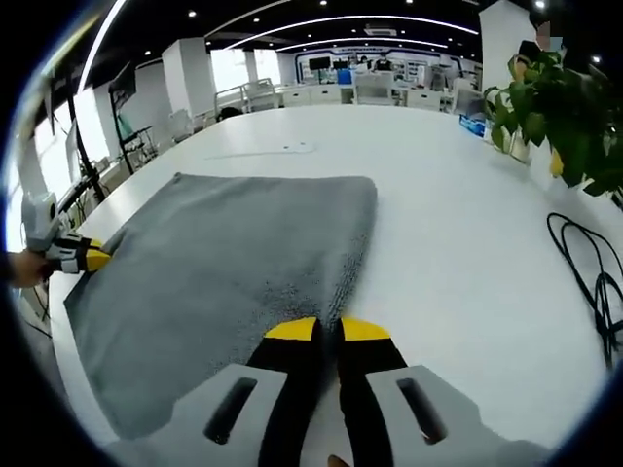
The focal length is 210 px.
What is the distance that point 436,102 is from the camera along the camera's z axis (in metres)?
1.812

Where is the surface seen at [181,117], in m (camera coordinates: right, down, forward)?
(-2.301, -1.801, 2.439)

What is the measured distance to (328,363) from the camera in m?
0.102

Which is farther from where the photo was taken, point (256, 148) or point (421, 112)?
point (421, 112)

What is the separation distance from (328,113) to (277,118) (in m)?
0.182

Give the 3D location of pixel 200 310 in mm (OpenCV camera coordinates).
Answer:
(-95, 65, 131)

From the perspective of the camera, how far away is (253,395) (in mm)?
48

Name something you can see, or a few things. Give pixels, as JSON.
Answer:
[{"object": "black cable", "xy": [583, 268]}]

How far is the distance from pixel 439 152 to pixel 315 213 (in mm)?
289

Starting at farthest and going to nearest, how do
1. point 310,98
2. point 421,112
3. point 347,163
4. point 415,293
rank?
point 310,98 → point 421,112 → point 347,163 → point 415,293

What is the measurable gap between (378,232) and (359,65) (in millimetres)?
3513

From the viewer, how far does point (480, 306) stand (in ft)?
0.372

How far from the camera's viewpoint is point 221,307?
0.432ft

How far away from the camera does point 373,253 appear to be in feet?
0.545

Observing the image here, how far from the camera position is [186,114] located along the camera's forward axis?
244.0 centimetres

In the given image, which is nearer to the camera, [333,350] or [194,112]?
[333,350]

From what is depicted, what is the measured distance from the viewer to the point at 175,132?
2.499 meters

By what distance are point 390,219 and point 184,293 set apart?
0.204 m
